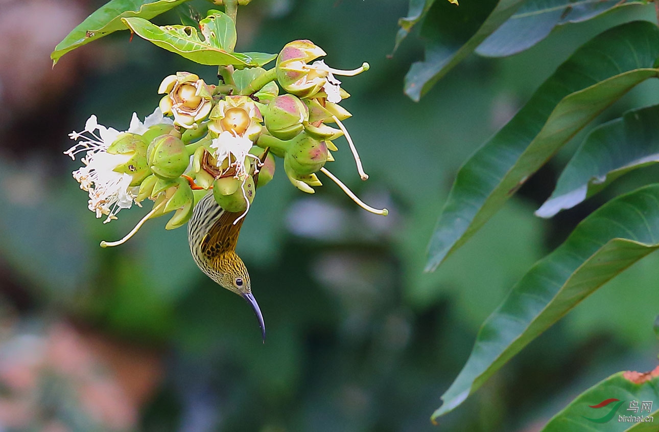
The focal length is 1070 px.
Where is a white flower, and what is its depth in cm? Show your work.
Position in the image: (102, 168)
Edge pixels: (93, 115), (111, 220)
Span in pixels = √((111 - 93)² + (220 - 115)²) = 107 px
True span ≈ 7.9 cm
Distance = focal length × true span / span in pixels = 1070 × 7.9 / 107 = 79.0 cm
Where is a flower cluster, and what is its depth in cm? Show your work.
Position in the image: (220, 140)
Edge pixels: (81, 182), (366, 69)
Span in pixels = √((366 - 81)² + (182 - 69)²) = 307 px
True span ≈ 21.5 cm
Distance = focal length × true span / span in pixels = 1070 × 21.5 / 307 = 74.9 cm
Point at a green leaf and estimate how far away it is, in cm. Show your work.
Position in the image: (193, 44)
Edge pixels: (122, 19), (272, 60)
Span in pixels = √((272 - 122)² + (60 - 19)²) = 156 px
True span ≈ 10.4 cm
Distance = focal length × true span / span in pixels = 1070 × 10.4 / 156 = 71.3 cm
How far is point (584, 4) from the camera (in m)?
1.047
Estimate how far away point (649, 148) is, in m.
0.948
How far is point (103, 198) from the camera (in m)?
0.798
